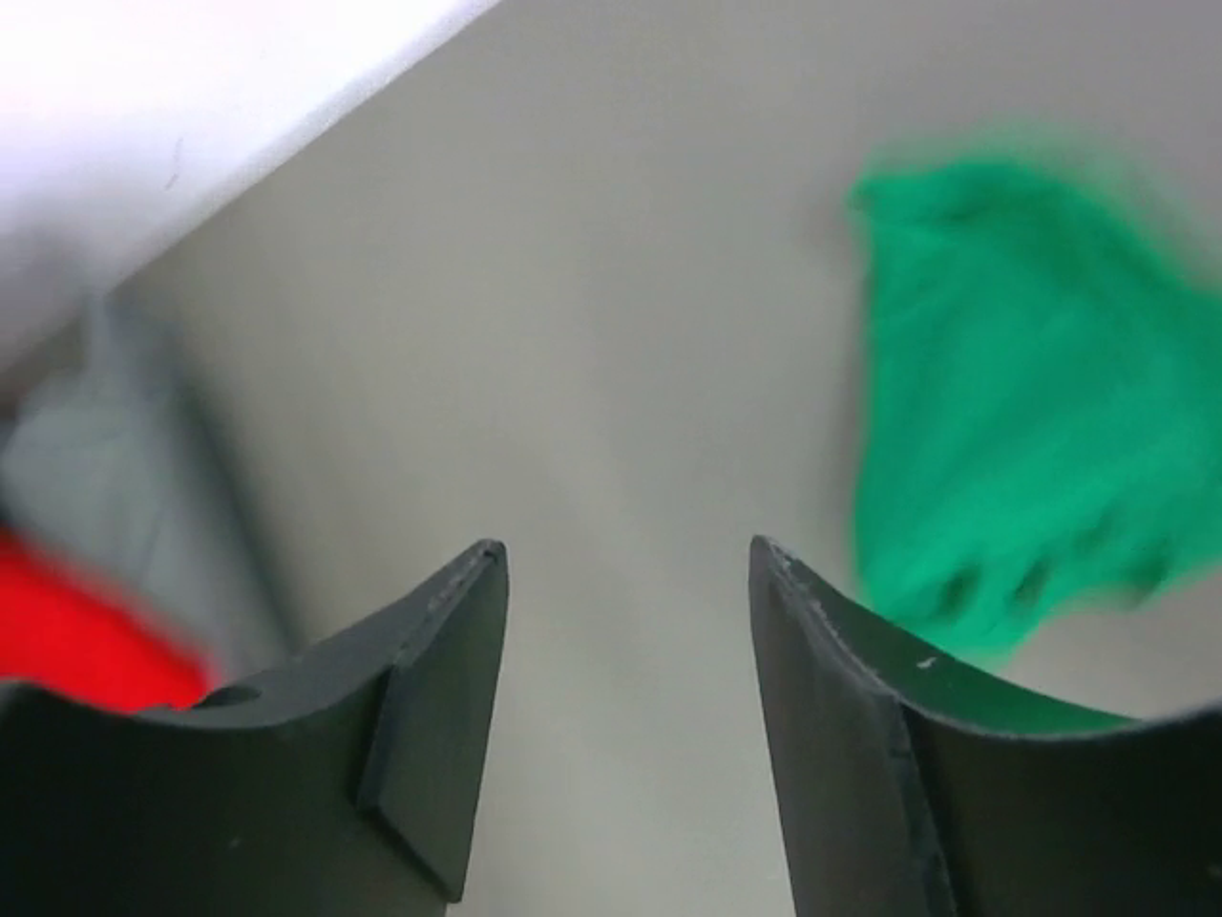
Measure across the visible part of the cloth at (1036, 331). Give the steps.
True size: about 20.6 cm
Edge pixels: (1035, 157), (1040, 619)
Apparent size = sqrt((1040 - 1035)^2 + (619 - 157)^2) = 462 px
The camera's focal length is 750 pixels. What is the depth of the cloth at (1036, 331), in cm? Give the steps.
Distance = focal length * true size / apparent size = 750 * 20.6 / 462 = 33.4 cm
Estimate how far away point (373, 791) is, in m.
0.074
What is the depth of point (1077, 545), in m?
0.320
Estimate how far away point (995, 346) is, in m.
0.329
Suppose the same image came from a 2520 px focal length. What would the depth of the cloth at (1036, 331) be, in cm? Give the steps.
Distance = focal length * true size / apparent size = 2520 * 20.6 / 462 = 112.4 cm
